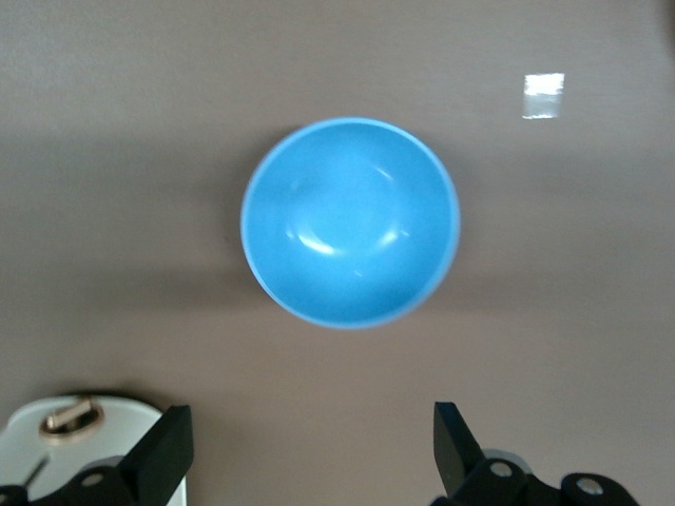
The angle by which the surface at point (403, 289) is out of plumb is 24°.
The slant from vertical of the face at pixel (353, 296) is 33°.
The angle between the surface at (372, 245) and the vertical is 73°.
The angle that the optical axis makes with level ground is 72°.
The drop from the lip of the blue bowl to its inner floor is 45 mm.
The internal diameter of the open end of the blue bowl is 126 mm.
